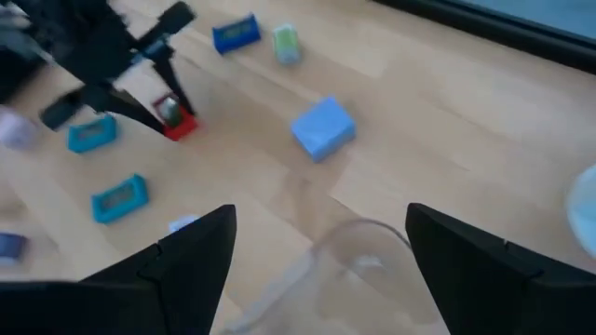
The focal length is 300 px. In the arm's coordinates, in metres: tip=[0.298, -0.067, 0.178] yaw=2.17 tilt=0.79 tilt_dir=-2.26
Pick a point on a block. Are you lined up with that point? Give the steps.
Block: at (323, 129)
Going straight down, the gripper lands at: (363, 261)
Offset right in the picture: about -0.028 m
Offset up in the picture: about 0.126 m
Picture right, in the arm's axes = (cos(yaw), sin(yaw)) = (cos(2.17), sin(2.17)) = (-0.564, 0.826)
Picture up, in the arm's axes = (-sin(yaw), cos(yaw)) = (-0.826, -0.564)
Move = offset right * picture right + offset up * picture up = -0.028 * (-0.564, 0.826) + 0.126 * (-0.826, -0.564) = (-0.088, -0.094) m
Goal = tip + move = (0.298, -0.067) + (-0.088, -0.094) = (0.210, -0.161) m
Length of the move = sqrt((-0.088)^2 + (-0.094)^2) = 0.129 m
Lined up (within 0.02 m)? 0.129 >= 0.02, so no
